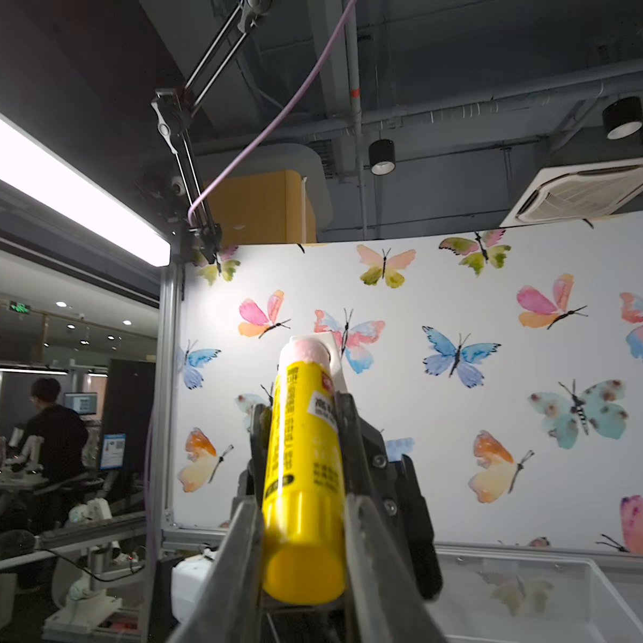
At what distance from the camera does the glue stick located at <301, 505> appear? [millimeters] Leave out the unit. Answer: 94
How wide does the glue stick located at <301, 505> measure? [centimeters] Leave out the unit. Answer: 2.2
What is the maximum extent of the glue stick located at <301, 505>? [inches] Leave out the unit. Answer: 3.7
